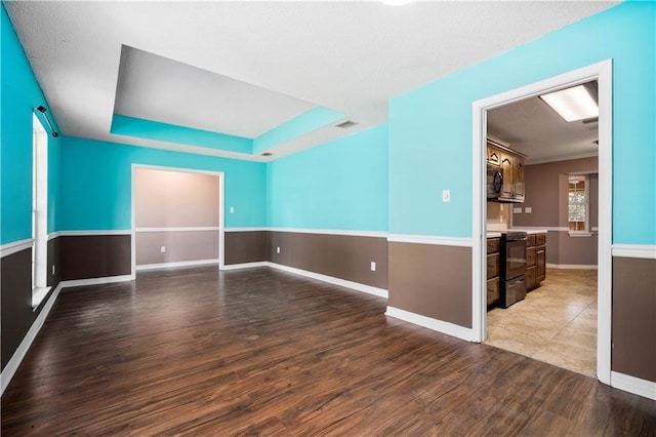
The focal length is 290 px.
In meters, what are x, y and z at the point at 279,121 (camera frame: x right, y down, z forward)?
(-0.79, -1.58, 4.79)

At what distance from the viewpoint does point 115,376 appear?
1990mm

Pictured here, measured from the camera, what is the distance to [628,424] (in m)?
1.52

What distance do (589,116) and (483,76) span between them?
2440mm

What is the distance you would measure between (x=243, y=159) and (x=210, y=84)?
2.96m

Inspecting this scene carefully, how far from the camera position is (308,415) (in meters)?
1.60

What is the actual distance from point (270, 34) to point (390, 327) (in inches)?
107

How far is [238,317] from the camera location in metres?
3.21

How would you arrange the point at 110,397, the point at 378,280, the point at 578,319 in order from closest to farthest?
the point at 110,397 < the point at 578,319 < the point at 378,280

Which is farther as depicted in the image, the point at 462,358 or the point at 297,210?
the point at 297,210

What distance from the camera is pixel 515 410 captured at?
1.64m

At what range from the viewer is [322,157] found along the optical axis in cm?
517

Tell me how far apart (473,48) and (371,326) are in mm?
2573

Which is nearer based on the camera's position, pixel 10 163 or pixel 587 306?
pixel 10 163

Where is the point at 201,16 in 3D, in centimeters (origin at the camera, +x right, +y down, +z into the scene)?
(-82, -130, 190)

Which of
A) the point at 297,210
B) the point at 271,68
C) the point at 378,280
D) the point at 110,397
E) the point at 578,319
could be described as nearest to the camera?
the point at 110,397

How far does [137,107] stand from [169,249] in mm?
3514

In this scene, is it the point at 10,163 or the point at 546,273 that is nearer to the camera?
the point at 10,163

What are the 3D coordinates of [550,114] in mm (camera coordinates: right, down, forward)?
(2875, -1342, 3789)

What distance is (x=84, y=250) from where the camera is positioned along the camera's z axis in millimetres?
4707

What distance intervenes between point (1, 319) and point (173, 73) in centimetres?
255

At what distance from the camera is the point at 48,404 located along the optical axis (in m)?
1.69

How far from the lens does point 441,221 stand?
2822 mm
